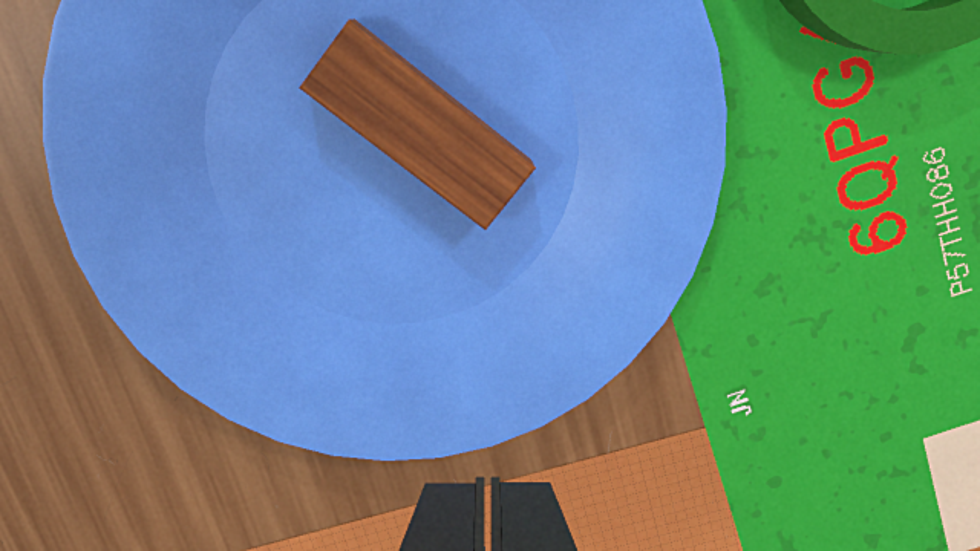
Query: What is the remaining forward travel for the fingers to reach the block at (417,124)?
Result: 21.3 centimeters
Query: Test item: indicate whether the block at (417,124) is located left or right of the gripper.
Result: Left
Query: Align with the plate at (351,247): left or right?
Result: Left
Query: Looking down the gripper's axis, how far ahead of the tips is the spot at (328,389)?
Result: 22.5 centimeters
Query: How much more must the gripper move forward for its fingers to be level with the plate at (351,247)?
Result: 23.4 centimeters
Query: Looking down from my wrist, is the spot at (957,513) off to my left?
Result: No
